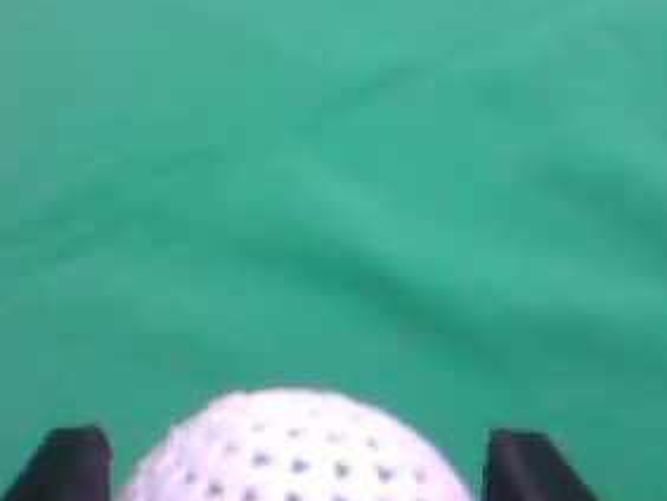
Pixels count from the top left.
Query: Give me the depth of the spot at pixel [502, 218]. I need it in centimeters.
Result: 28.5 cm
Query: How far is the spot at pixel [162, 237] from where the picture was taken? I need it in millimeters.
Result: 287 mm
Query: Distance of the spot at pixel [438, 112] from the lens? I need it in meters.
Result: 0.287 m
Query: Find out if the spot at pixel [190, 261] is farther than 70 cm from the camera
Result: No
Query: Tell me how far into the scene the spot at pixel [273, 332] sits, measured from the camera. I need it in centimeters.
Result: 28.6 cm
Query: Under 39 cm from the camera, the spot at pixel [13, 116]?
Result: Yes
